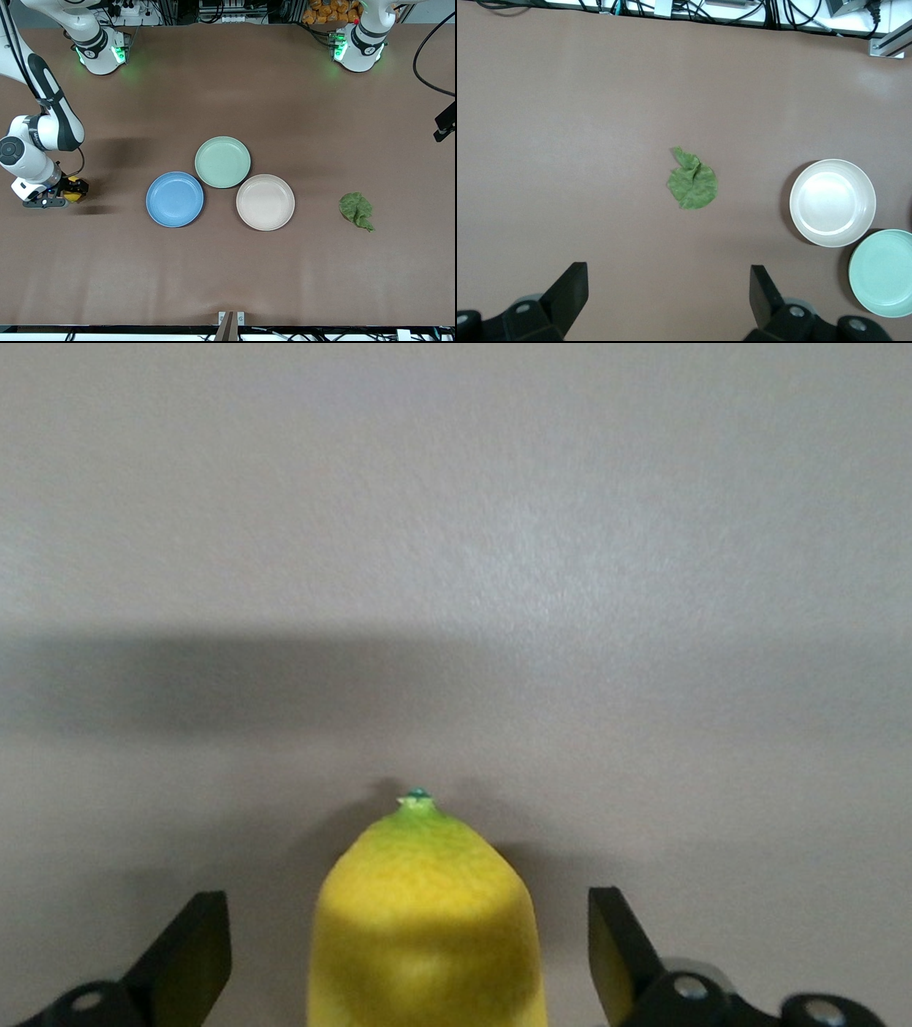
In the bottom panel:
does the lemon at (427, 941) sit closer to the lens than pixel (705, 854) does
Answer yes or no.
Yes.
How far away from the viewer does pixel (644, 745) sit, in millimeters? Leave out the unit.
180
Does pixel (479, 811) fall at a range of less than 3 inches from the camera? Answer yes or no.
No.
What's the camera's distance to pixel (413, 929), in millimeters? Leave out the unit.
130
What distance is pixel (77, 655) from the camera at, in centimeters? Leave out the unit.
16.7
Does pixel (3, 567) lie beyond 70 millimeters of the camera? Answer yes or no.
Yes.
